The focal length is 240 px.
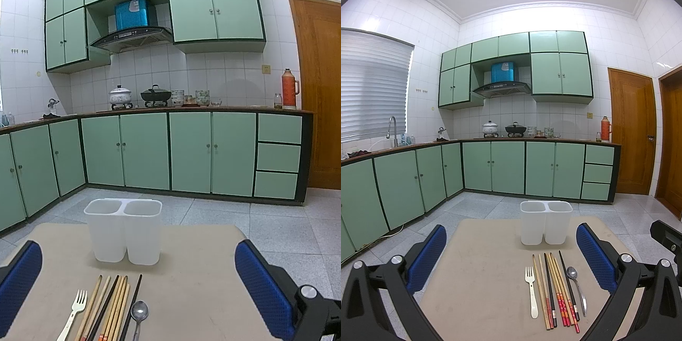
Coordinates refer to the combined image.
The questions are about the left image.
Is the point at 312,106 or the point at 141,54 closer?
the point at 312,106

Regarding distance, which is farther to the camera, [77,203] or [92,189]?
[92,189]

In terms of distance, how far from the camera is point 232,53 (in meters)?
2.07

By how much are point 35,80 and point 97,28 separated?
35.74 inches

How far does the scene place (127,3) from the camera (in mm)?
1918

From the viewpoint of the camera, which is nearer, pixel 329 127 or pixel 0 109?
pixel 0 109

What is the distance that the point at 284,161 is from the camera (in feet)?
5.62

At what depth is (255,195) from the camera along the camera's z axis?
6.133 ft

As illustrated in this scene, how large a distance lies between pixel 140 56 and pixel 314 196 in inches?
90.34

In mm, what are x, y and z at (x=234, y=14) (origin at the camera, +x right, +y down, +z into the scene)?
(567, -1275, 1570)

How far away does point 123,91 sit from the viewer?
2.21 metres

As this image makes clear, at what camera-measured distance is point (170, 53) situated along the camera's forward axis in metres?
2.25

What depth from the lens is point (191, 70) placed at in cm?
225.2

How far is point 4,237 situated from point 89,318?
1.51m

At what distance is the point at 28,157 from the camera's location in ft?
5.20

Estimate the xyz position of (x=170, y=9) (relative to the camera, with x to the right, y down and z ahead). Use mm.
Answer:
(52, -1403, 1704)

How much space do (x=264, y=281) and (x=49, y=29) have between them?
298.2 cm
